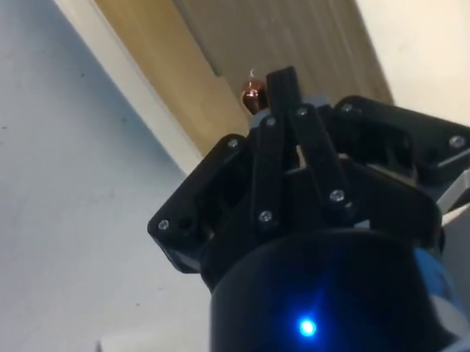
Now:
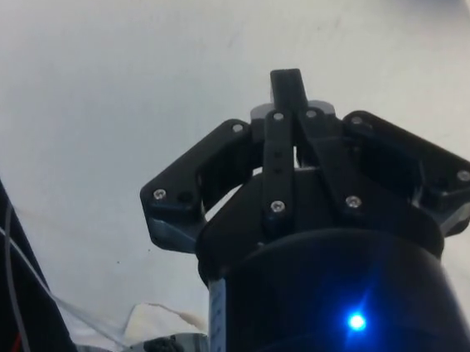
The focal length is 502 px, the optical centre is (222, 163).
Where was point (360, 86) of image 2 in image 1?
[142, 244]
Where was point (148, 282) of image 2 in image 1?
out of view
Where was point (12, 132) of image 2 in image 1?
out of view
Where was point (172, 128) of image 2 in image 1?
out of view
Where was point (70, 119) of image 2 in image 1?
out of view
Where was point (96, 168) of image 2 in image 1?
out of view
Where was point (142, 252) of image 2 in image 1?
out of view
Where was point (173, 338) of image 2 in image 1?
out of view
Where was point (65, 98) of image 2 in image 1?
out of view
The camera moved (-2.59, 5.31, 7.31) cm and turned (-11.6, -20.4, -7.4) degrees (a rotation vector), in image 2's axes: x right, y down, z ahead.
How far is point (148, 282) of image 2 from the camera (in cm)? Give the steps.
Match in image 1: out of view, so can't triangulate
Depth ≈ 77.5 cm
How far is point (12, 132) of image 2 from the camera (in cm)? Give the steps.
Match in image 1: out of view, so can't triangulate
Depth ≈ 59.8 cm
